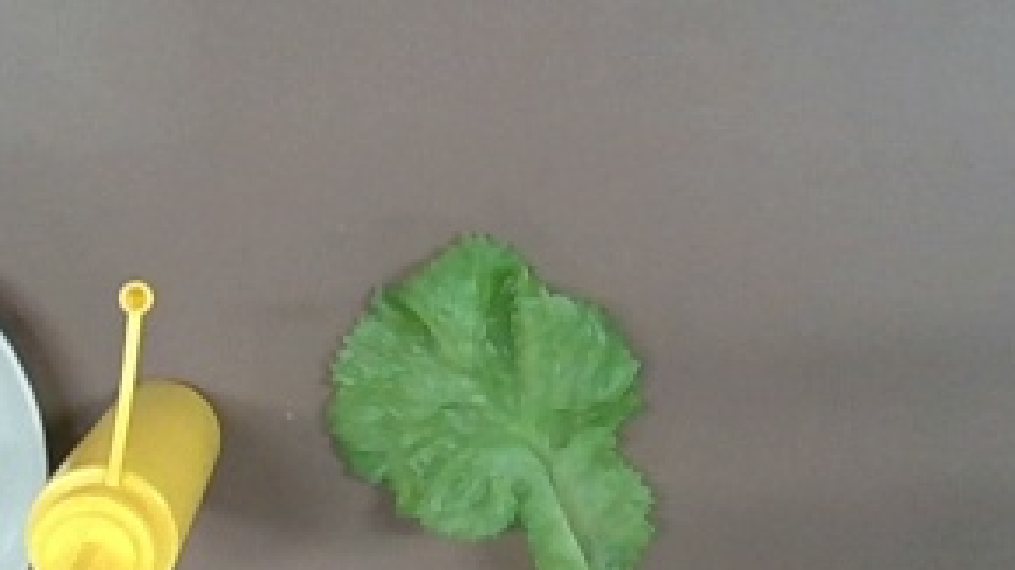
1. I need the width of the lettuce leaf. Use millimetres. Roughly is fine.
143 mm
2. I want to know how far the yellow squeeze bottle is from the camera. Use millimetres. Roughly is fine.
407 mm
